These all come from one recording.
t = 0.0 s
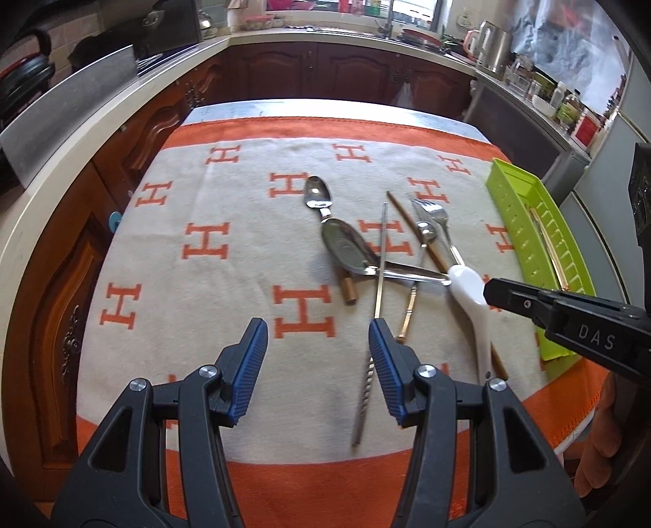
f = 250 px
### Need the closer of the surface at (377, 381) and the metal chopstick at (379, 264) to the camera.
The closer one is the surface at (377, 381).

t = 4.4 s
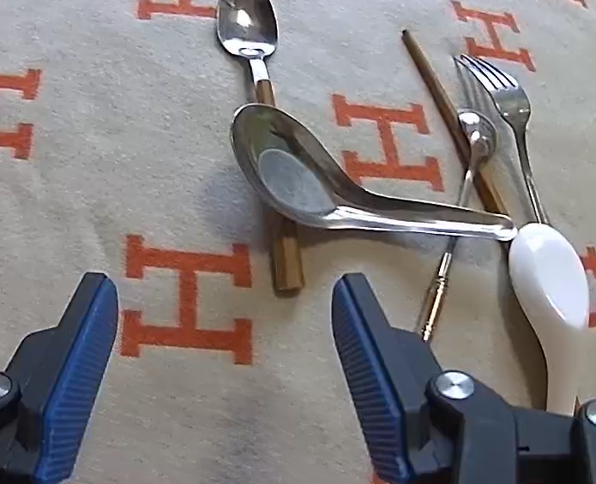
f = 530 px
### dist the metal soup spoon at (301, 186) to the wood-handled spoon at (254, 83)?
Best guess: 5.3 centimetres.

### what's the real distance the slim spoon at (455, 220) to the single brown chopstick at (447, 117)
Straight line: 5.7 centimetres.

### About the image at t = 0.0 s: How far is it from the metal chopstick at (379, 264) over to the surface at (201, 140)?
Looks like 31.6 centimetres.

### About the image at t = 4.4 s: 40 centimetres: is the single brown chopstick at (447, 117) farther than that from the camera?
no

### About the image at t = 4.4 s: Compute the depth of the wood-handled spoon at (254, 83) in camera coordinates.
About 21.2 centimetres from the camera.

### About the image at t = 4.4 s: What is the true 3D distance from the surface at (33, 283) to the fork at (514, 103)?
roughly 22.0 centimetres

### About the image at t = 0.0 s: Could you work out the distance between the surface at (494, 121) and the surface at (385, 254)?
About 99.0 centimetres, straight-line.

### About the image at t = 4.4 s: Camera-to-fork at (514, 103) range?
About 23.0 centimetres.

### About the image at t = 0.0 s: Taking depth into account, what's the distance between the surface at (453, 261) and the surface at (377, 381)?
About 14.5 centimetres apart.

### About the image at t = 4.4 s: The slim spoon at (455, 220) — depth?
Maybe 21.0 centimetres.

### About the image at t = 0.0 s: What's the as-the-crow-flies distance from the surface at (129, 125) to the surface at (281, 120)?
I get 27.7 centimetres.

